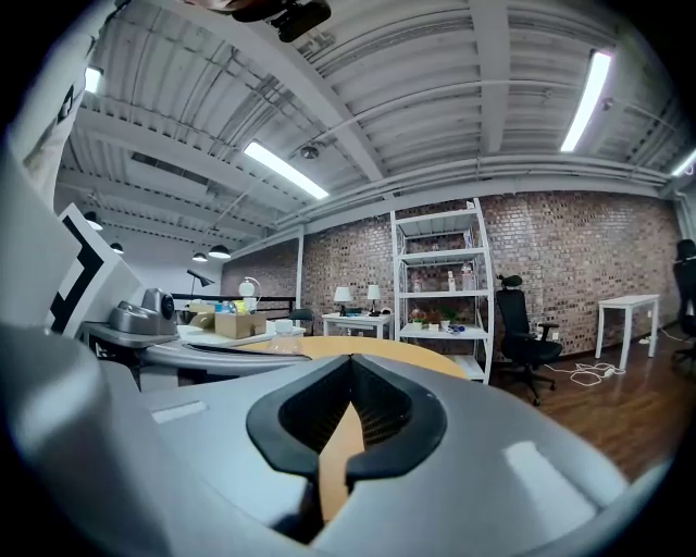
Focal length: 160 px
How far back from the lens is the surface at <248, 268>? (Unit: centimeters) 476.5
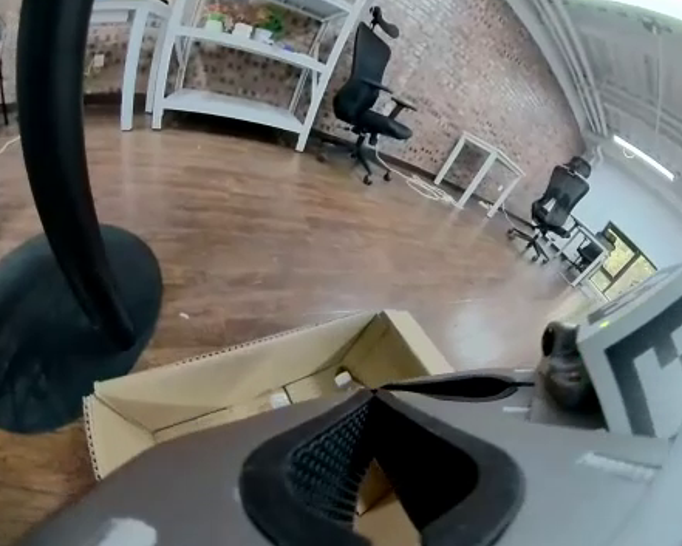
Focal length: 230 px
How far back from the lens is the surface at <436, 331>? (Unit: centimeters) 72.8
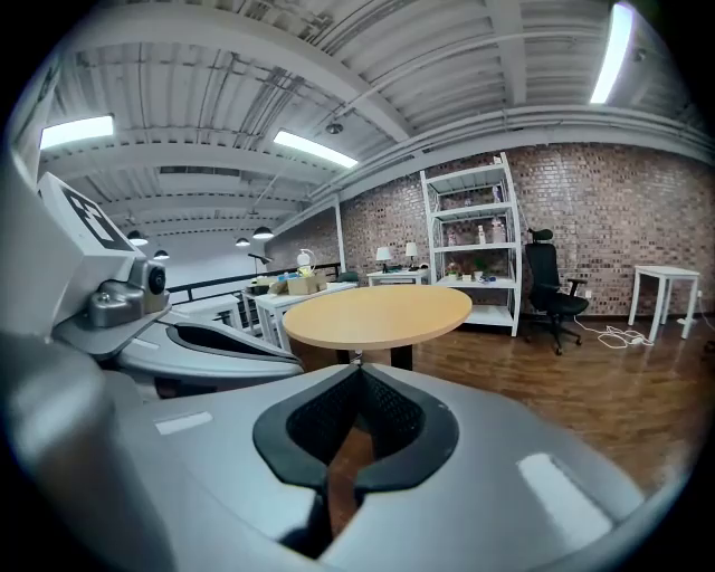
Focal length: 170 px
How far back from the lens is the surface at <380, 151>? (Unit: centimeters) 268.2
